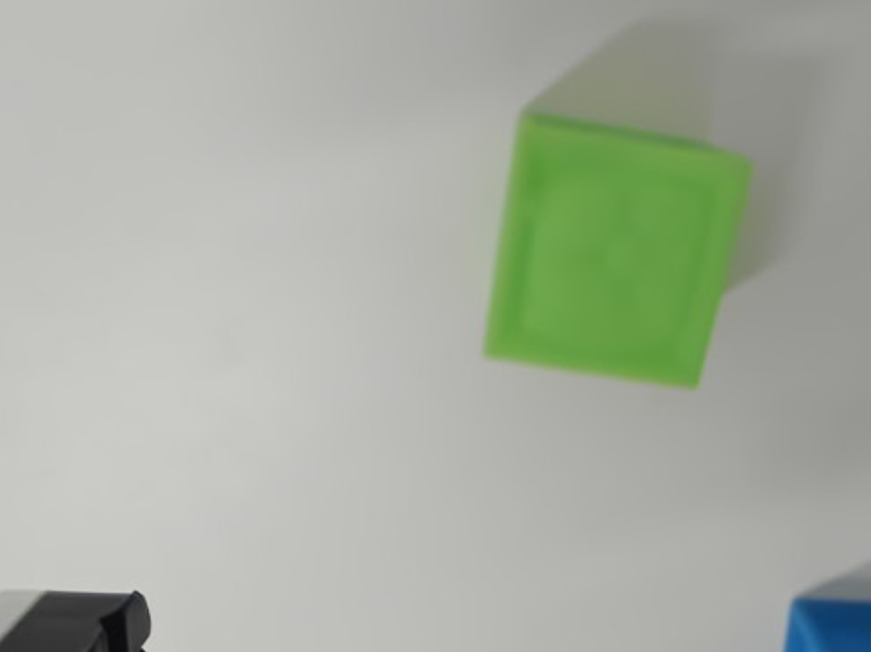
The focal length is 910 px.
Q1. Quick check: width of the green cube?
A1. Around 5.2 cm across.

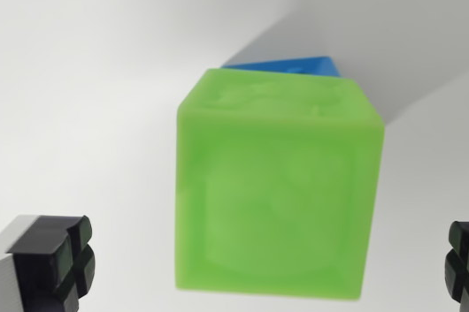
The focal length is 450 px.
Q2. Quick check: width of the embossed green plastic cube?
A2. Around 5.3 cm across.

